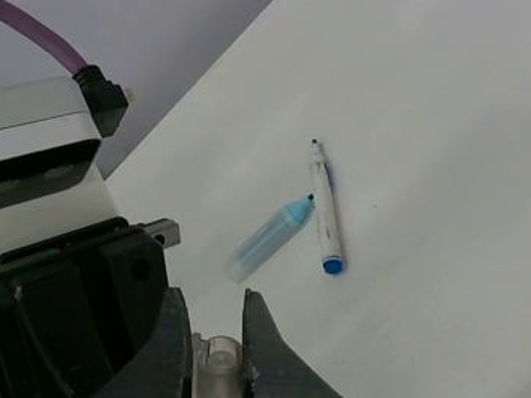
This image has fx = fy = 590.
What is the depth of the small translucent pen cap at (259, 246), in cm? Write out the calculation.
Actual size: about 10.0 cm
Opposite edges: (228, 276), (311, 199)
Apparent size = sqrt((311 - 228)^2 + (276 - 199)^2) = 113 px
Distance = focal length * actual size / apparent size = 590 * 10.0 / 113 = 52.2 cm
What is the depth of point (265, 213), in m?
0.537
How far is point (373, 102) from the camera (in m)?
0.516
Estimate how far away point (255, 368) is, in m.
0.095
